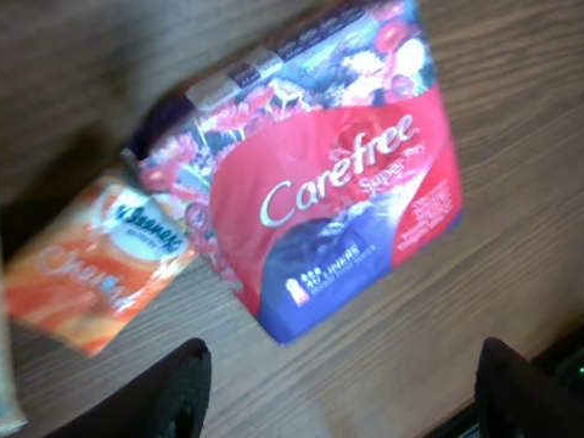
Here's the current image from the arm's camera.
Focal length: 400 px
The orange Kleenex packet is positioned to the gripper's left.
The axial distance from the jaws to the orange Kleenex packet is 7.0 cm.
